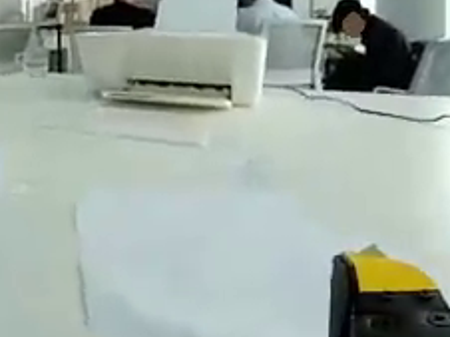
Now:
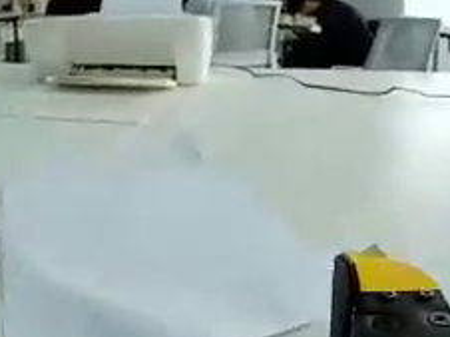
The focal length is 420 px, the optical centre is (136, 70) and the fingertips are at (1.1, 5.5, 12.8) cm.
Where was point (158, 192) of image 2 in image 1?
[228, 217]
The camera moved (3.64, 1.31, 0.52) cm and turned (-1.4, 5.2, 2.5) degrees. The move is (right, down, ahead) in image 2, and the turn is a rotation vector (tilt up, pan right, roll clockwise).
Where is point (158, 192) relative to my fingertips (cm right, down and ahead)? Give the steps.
In image 1: (228, 217)
Lens distortion: too large to triangulate
Estimated depth ≈ 36.0 cm
Right of the camera ≈ 1.9 cm
Down from the camera ≈ 10.8 cm
Offset = (right, down, depth) - fingertips = (1.9, 10.8, 36.0) - (1.1, 5.5, 12.8) = (0.8, 5.3, 23.2) cm
Is that point where the fingertips would close? no
